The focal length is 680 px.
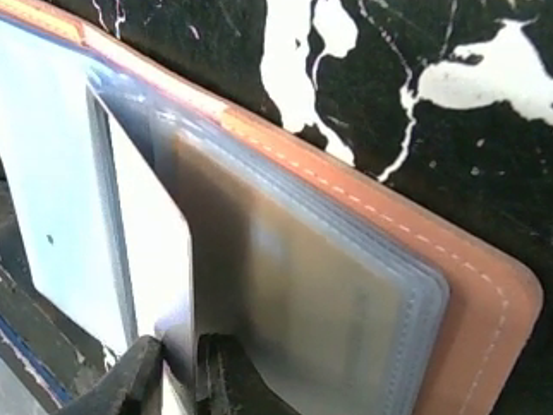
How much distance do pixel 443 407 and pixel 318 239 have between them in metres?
0.034

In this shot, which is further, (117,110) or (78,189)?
(78,189)

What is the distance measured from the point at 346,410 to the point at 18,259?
18.8cm

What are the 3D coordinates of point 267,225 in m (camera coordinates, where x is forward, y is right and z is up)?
(0.117, -0.002, -0.003)

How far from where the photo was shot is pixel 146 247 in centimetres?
14.2

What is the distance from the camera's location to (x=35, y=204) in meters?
0.182

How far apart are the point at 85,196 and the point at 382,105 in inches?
3.57

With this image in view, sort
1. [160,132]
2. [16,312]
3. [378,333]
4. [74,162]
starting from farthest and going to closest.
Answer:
[16,312] > [74,162] > [160,132] > [378,333]

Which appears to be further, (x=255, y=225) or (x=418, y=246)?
(x=255, y=225)

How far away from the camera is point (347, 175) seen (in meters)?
0.103

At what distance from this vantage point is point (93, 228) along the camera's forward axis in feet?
0.545

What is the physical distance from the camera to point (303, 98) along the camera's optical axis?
10.4cm

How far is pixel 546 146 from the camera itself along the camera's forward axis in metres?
0.080

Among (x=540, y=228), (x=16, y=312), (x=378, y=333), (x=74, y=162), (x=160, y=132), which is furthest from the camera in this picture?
(x=16, y=312)

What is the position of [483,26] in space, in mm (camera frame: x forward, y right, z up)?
(79, 23, 20)

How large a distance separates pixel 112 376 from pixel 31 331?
0.226 m

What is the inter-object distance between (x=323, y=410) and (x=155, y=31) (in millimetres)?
78

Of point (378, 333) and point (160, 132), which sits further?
point (160, 132)

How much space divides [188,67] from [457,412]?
7.4cm

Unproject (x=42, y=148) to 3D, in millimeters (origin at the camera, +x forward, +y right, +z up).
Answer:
(163, -58, 15)

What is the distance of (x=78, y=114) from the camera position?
14.5 centimetres

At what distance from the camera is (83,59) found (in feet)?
0.438

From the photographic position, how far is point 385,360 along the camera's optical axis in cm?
10.8
